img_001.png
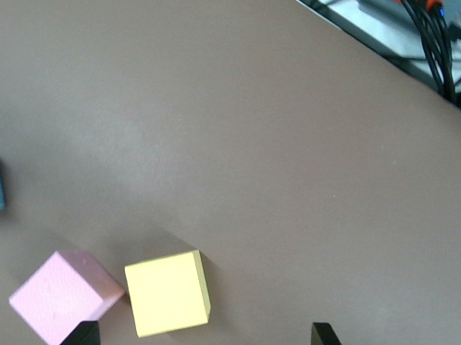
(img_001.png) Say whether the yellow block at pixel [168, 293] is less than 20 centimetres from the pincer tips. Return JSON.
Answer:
{"result": true}
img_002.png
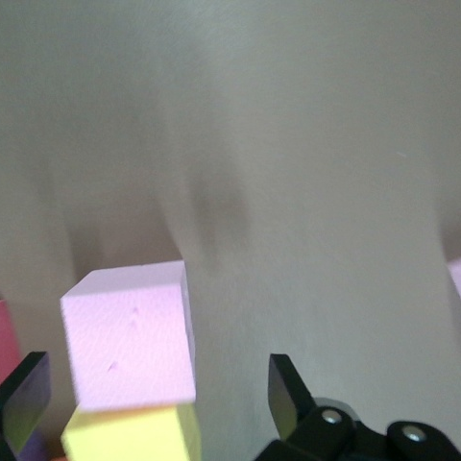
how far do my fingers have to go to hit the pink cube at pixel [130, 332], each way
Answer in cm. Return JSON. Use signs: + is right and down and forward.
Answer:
{"right_cm": -1.3, "down_cm": -1.9, "forward_cm": 0.1}
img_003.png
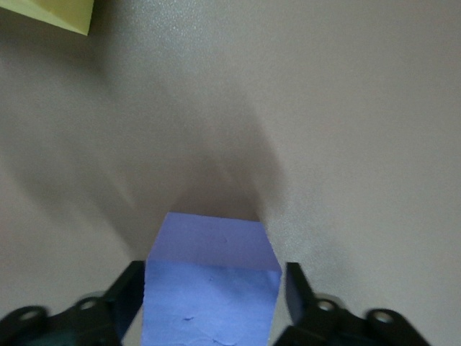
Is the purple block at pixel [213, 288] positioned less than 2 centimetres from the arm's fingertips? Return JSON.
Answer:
{"result": false}
